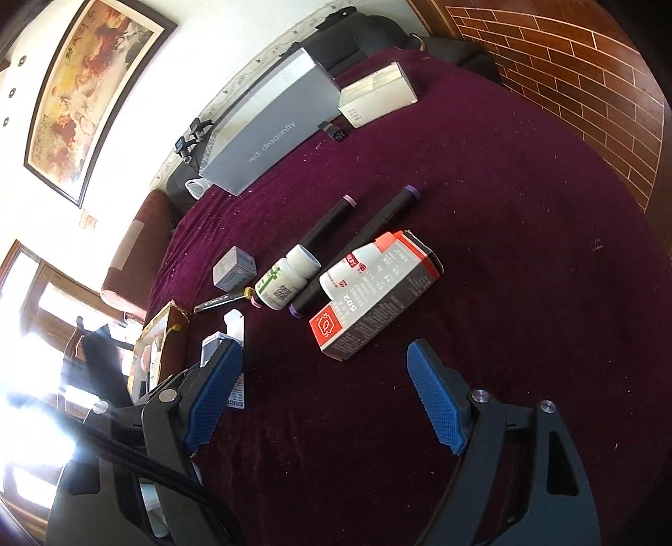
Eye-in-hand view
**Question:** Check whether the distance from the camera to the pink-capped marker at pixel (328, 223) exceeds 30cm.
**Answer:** no

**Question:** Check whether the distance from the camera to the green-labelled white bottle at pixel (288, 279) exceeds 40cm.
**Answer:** no

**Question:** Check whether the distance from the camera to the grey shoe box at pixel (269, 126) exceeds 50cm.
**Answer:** no

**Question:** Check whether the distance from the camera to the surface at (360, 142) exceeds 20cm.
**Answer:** yes

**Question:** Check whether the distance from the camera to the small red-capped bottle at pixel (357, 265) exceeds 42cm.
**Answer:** no

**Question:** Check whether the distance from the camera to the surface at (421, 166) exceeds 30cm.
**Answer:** no

